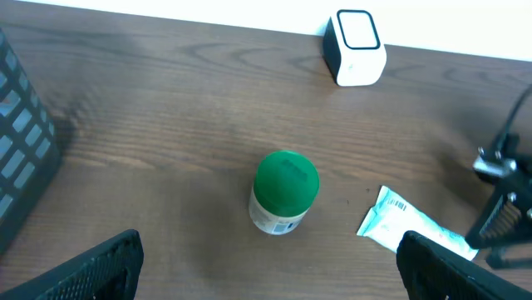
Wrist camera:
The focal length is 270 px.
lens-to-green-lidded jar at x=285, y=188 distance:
27 centimeters.
